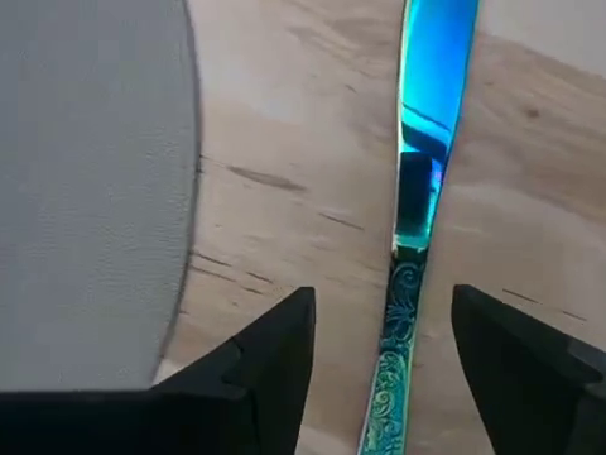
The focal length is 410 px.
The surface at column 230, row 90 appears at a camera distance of 132 mm.
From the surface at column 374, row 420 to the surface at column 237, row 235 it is 75 mm.
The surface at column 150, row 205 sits 139 mm from the camera.
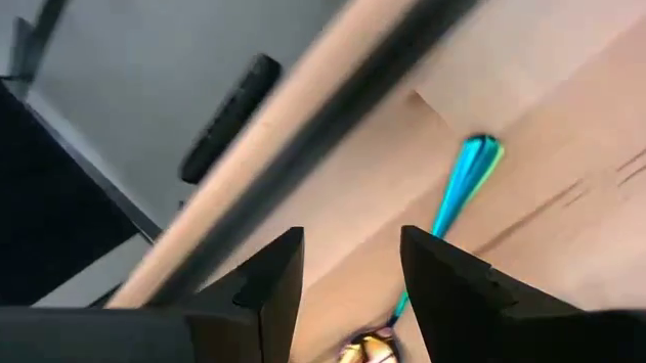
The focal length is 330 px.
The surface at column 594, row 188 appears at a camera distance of 157 mm.
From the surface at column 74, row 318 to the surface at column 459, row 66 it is 166 mm.
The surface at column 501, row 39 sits 147 mm from the camera.
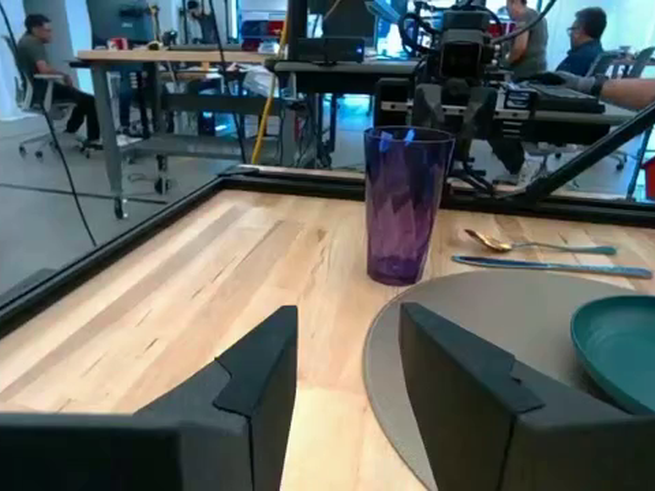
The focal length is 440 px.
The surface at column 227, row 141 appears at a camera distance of 3263 mm.
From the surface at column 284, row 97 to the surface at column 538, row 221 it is 711 mm.
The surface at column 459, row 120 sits 543 mm from the camera.
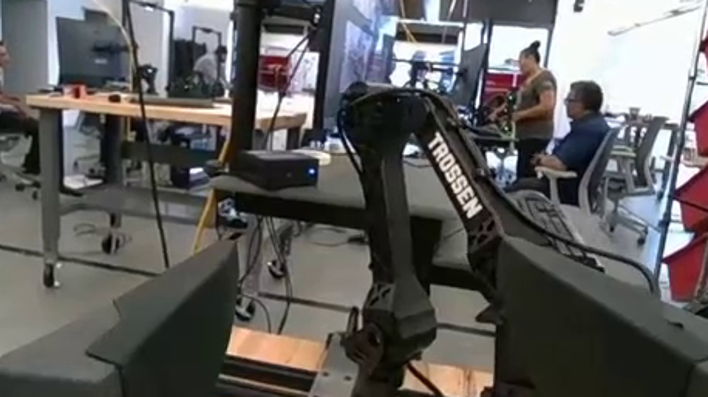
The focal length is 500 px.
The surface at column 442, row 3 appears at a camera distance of 5135 mm.
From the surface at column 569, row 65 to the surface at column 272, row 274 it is 3796 mm.
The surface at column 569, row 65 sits 5080 mm from the camera.
